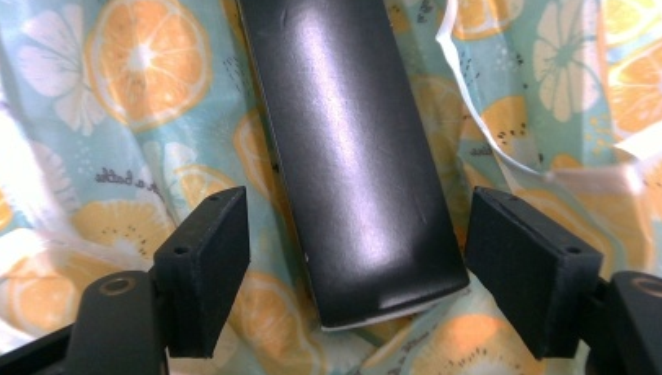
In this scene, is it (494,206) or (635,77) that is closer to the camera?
(494,206)

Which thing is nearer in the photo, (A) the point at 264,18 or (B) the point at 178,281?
(B) the point at 178,281

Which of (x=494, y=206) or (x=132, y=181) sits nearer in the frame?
(x=494, y=206)

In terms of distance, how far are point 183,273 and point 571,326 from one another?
75mm

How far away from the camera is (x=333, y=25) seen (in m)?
0.119

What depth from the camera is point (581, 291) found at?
0.067 m

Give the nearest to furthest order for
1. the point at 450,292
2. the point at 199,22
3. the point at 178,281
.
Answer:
the point at 178,281
the point at 450,292
the point at 199,22

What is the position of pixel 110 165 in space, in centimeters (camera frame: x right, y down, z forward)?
(-8.4, -0.8, 13.3)

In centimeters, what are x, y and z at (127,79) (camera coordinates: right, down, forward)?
(-7.8, -4.2, 13.4)

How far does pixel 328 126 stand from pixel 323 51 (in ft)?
0.085

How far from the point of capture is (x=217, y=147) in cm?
13.3

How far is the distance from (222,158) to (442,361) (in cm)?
10.9

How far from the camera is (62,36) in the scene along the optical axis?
0.125 meters

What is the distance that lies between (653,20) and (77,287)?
23.7 centimetres

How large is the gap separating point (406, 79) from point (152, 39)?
0.099m

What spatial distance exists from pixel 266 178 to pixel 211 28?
0.220ft

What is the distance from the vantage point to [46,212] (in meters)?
0.124

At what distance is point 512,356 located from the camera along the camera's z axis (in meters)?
0.126

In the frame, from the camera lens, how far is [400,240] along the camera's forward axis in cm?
11.1

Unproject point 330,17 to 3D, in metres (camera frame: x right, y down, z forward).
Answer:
(0.000, -0.058, 0.119)

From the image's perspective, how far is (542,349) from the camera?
0.071 metres

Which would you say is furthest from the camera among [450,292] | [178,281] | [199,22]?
[199,22]

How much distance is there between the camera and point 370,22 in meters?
0.121
